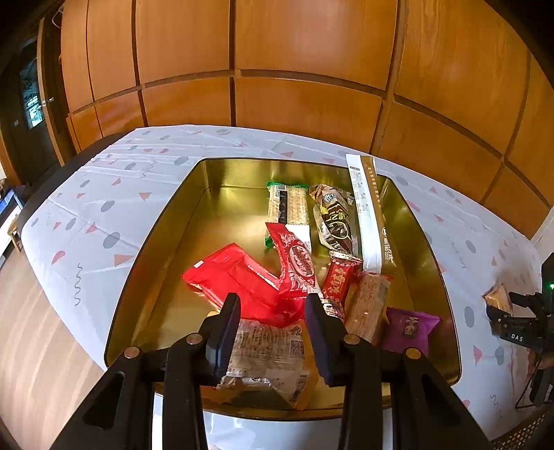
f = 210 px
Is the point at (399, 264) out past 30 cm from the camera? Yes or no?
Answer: No
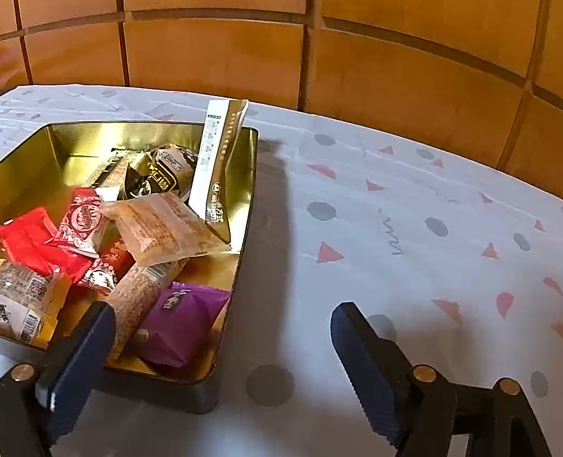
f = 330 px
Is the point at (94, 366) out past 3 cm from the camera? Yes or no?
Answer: Yes
